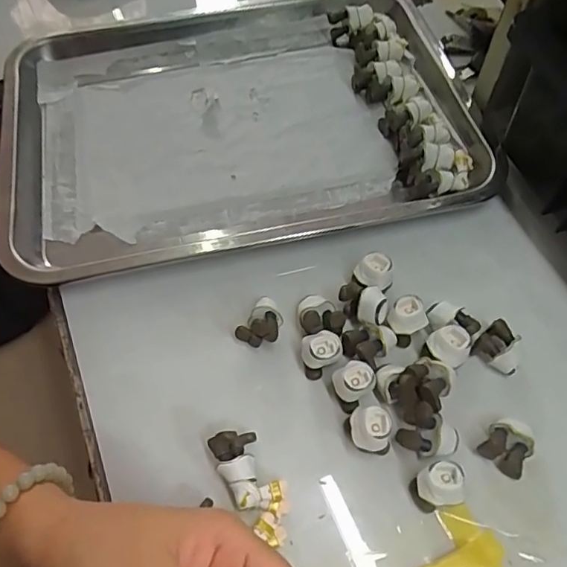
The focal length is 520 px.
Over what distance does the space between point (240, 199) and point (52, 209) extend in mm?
138

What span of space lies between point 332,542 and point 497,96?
324 millimetres

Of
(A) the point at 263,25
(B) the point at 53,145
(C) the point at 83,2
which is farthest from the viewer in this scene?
(C) the point at 83,2

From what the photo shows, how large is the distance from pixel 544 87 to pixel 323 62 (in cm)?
17.8

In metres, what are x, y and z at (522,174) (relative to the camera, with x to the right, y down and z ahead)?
(0.173, -0.079, 0.388)

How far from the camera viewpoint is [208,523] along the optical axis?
203mm

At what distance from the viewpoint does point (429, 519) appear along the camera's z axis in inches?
10.55

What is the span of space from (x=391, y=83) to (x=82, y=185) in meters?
0.248

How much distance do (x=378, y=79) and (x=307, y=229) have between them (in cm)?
15.5

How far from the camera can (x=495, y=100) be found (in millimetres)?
392

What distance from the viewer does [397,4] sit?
0.459m

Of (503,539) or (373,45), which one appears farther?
(373,45)

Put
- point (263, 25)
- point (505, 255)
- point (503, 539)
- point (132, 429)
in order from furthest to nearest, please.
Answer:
point (263, 25) → point (505, 255) → point (132, 429) → point (503, 539)

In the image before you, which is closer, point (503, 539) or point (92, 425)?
point (503, 539)

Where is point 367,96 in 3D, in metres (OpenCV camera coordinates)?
(0.067, -0.149, 0.423)

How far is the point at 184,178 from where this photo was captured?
1.272 feet

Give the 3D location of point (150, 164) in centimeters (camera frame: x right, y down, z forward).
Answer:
(-10.2, -9.1, 40.0)

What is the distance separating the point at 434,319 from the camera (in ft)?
1.016

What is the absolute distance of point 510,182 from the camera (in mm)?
372

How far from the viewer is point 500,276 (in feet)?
1.147

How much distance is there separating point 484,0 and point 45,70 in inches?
15.91

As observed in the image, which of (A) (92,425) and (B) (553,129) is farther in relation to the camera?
(B) (553,129)

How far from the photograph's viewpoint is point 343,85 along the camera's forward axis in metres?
0.431
